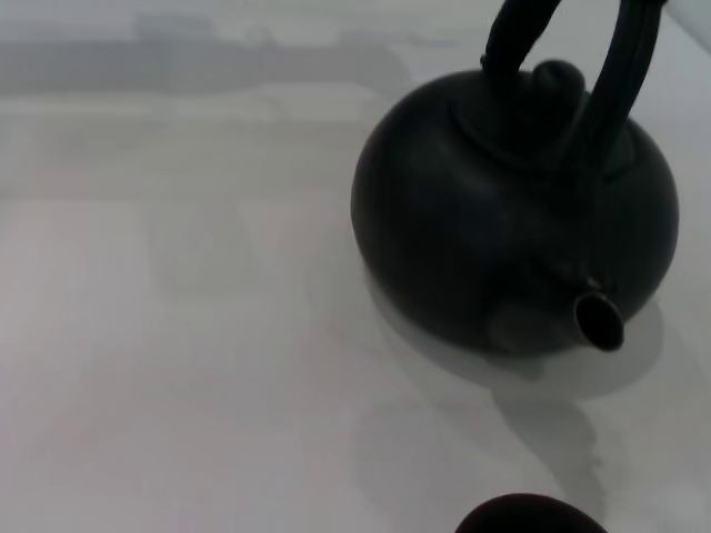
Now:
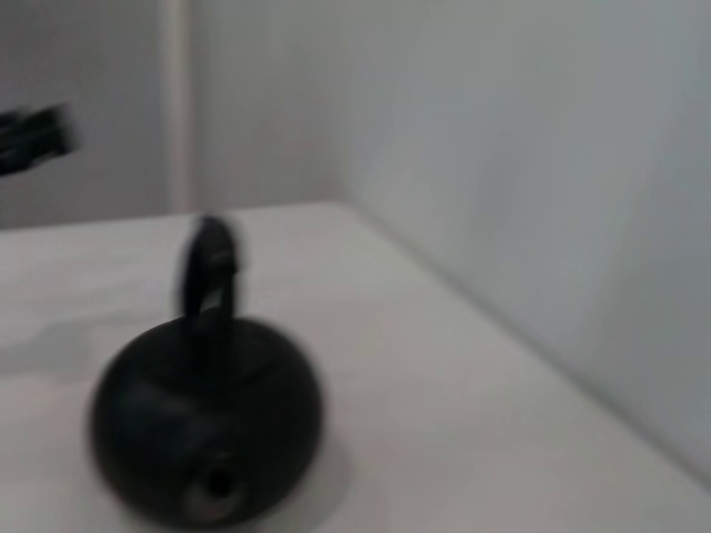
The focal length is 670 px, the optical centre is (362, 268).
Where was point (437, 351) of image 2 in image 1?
out of view
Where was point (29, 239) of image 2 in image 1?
out of view
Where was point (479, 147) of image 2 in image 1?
out of view
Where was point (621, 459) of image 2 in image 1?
out of view
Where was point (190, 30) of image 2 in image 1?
out of view
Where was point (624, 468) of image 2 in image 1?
out of view
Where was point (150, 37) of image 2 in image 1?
out of view
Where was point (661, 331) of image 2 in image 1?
out of view
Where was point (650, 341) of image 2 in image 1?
out of view
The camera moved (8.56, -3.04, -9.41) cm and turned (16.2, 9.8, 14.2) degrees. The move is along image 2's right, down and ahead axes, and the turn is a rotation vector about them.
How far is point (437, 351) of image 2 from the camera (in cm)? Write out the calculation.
In image 1: out of view, so can't triangulate
Estimated depth: about 51.6 cm
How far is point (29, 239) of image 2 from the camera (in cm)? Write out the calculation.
In image 1: out of view, so can't triangulate
Estimated depth: about 65.6 cm
